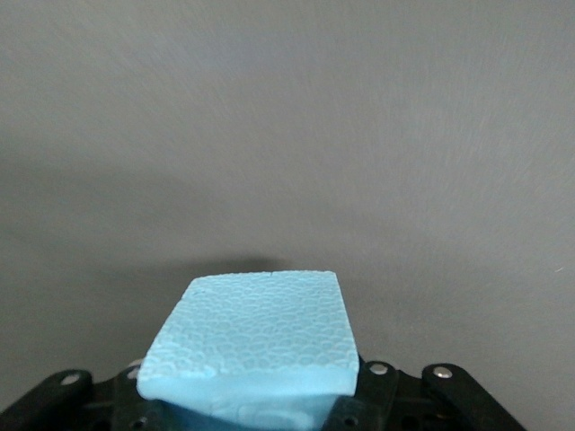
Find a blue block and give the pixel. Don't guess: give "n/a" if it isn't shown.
<256, 332>
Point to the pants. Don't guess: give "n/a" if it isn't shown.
n/a
